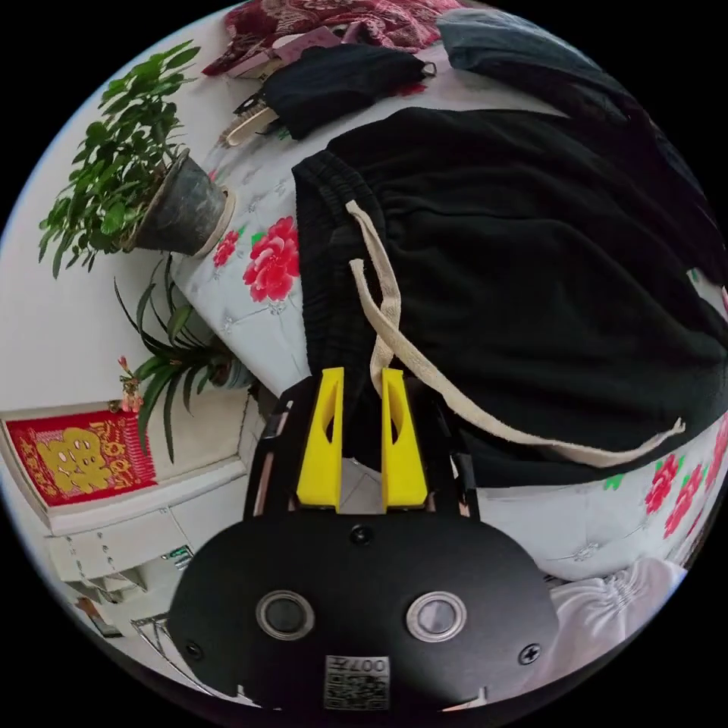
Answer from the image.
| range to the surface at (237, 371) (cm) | 79.9 |
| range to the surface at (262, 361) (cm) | 26.9 |
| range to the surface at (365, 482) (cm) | 115.1 |
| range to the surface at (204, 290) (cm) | 34.5 |
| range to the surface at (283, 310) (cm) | 25.0 |
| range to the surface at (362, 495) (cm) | 116.0 |
